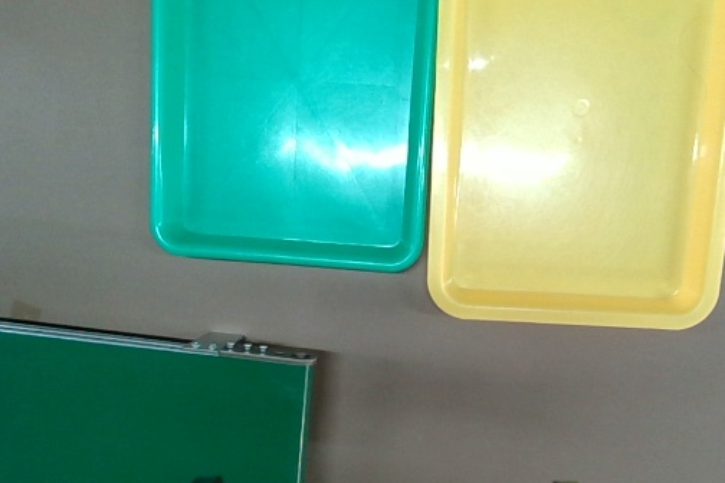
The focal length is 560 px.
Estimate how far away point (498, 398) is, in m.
0.550
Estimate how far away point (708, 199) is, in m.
0.503
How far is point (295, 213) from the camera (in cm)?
52.9
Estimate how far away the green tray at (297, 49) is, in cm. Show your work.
Actual size ≈ 24.9 cm
Edges: (153, 108), (430, 108)
Size in pixels = 430 - 153 = 277 px
Distance from the camera = focal length · actual size / size in pixels = 560 · 24.9 / 277 = 50.3 cm
